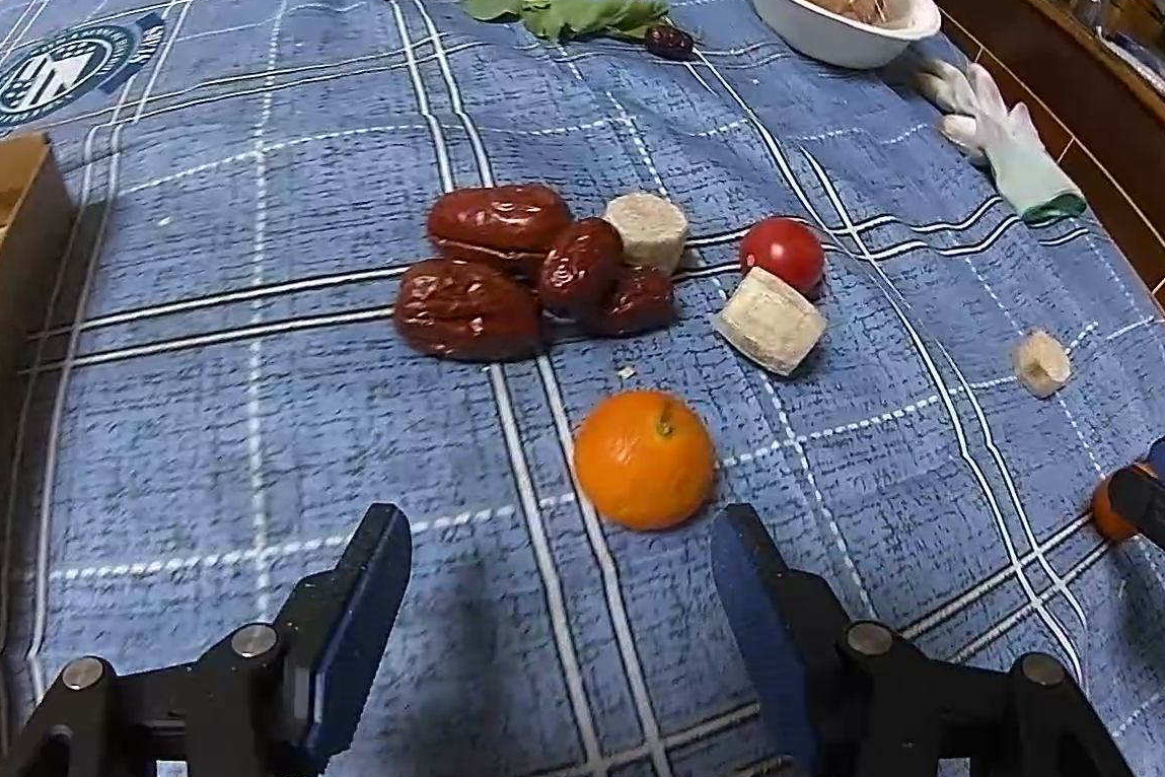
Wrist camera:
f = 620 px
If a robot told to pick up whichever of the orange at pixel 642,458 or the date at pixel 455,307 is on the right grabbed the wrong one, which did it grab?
the date

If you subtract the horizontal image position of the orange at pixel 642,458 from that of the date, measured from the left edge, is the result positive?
no

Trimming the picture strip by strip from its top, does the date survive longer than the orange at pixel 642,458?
no

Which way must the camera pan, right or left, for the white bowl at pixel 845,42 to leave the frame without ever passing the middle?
left

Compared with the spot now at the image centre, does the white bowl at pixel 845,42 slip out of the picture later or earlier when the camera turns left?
earlier

